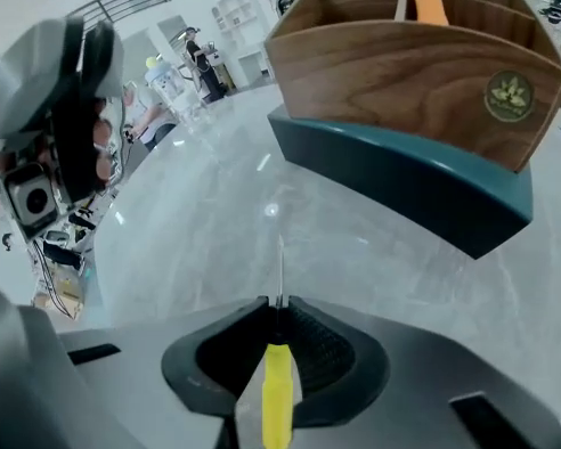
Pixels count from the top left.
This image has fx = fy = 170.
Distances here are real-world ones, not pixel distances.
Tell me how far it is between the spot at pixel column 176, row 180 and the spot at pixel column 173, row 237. 15 cm
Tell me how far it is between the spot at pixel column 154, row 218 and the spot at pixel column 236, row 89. 374 cm
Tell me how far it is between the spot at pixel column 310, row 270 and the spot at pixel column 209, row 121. 51 cm
